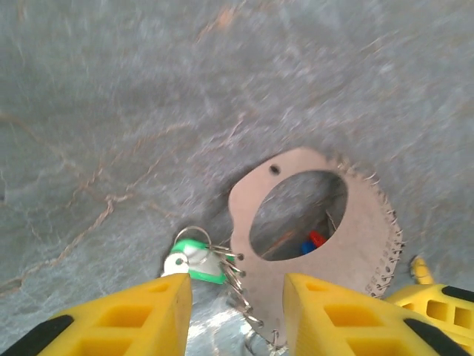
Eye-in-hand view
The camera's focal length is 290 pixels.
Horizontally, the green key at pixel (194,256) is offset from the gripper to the left.
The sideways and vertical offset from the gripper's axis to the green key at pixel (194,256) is 26 mm left and 50 mm down.
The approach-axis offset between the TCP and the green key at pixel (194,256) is 72 mm.
